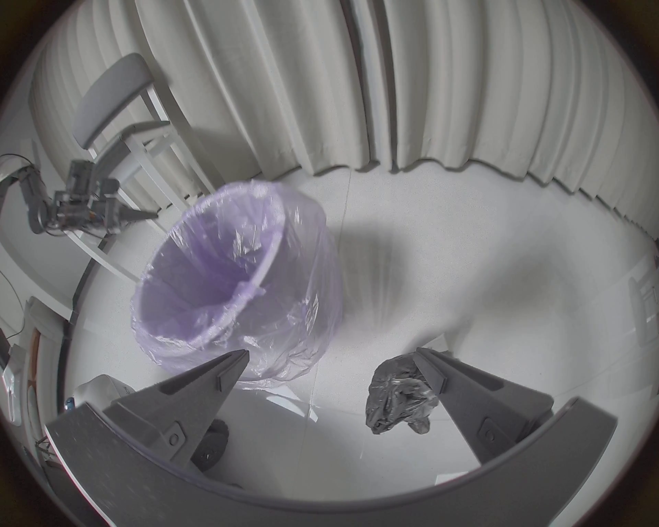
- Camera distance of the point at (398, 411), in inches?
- 4.4 in
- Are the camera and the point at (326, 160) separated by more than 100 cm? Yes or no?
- no
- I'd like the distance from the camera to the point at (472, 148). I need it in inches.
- 17.9 in
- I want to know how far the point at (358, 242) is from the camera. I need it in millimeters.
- 431 mm
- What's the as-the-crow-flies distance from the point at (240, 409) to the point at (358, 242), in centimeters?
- 45.3 cm
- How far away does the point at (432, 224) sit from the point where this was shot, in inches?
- 16.1 in
